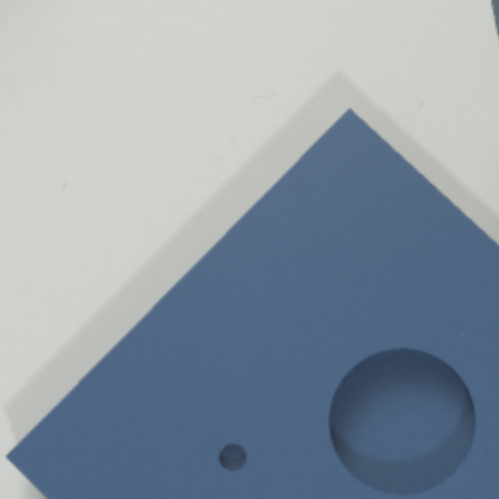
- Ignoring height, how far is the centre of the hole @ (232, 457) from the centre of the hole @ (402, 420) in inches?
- Roughly 2 inches
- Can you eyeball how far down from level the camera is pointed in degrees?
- Roughly 76 deg
